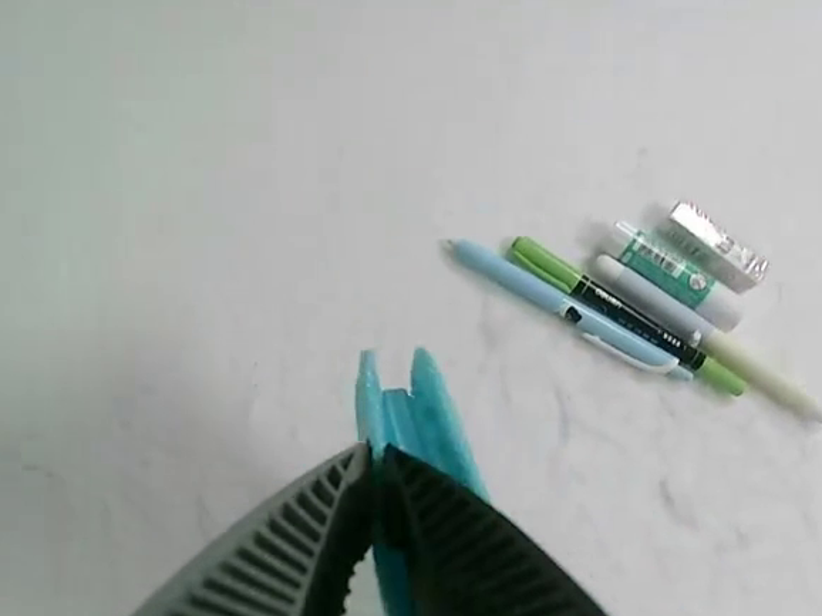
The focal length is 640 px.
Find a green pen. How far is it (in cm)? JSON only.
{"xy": [526, 252], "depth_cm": 35.0}
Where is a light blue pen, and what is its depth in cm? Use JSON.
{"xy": [596, 327], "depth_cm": 34.2}
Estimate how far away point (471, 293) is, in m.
0.348
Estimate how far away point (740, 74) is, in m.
0.400
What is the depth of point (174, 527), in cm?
30.2
